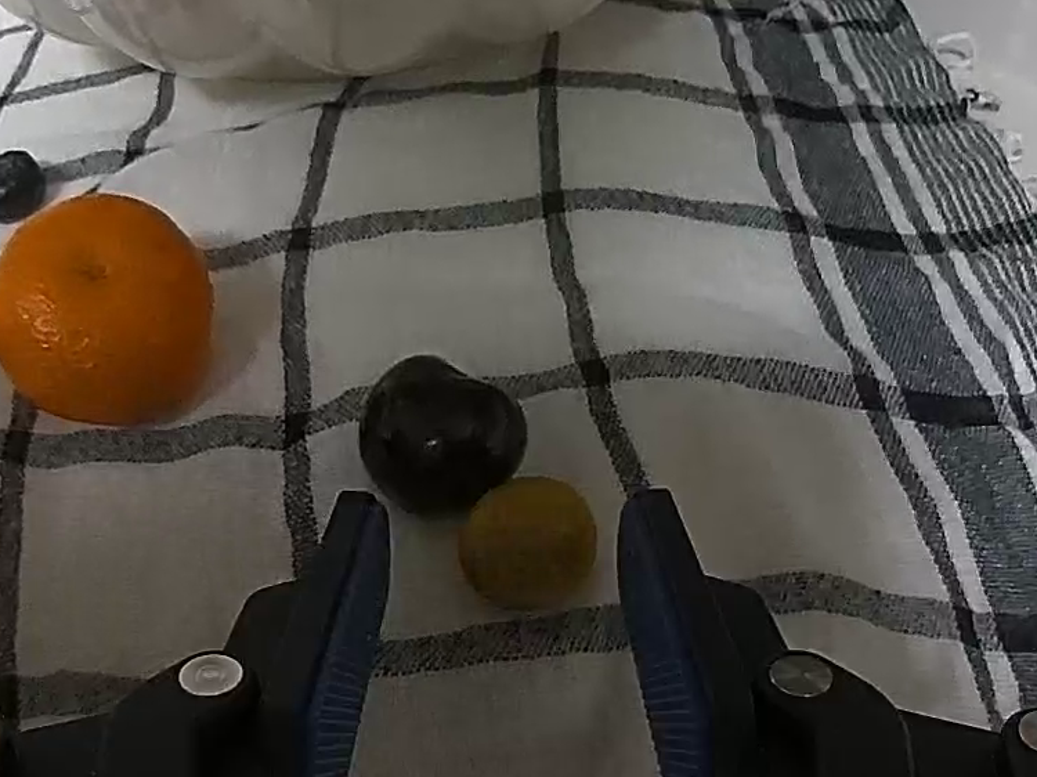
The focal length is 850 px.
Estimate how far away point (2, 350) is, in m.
0.145
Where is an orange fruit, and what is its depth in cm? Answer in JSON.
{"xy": [94, 296], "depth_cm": 14.3}
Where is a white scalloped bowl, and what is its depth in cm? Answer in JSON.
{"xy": [371, 15], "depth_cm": 18.8}
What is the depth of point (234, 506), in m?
0.150
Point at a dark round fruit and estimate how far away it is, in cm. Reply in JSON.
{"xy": [440, 433], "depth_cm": 14.1}
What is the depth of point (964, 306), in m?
0.184
